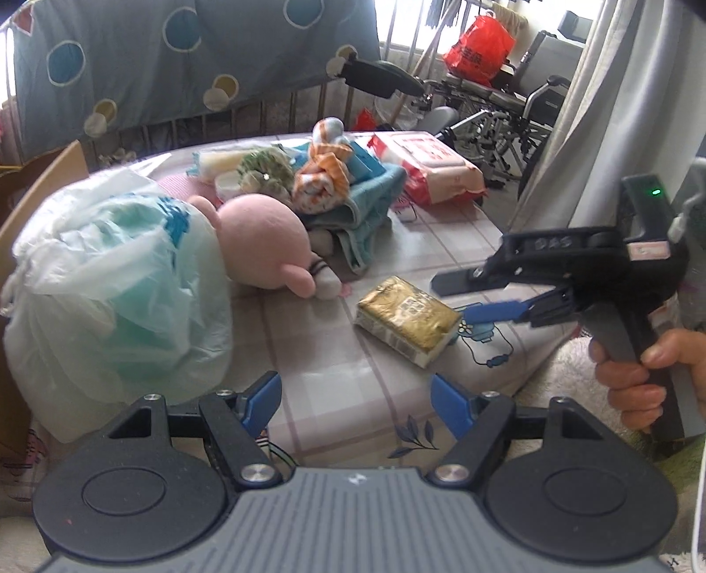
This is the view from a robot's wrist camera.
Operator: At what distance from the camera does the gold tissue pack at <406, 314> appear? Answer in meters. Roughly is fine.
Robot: 0.25m
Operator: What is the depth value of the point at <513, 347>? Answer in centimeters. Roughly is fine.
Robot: 27cm
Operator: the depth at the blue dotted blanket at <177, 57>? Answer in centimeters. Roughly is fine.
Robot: 90cm
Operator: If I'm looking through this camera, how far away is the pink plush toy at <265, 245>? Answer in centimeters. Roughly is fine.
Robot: 23cm
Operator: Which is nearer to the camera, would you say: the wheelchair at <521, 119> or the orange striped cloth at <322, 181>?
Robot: the orange striped cloth
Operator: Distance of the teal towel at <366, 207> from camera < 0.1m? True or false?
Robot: false
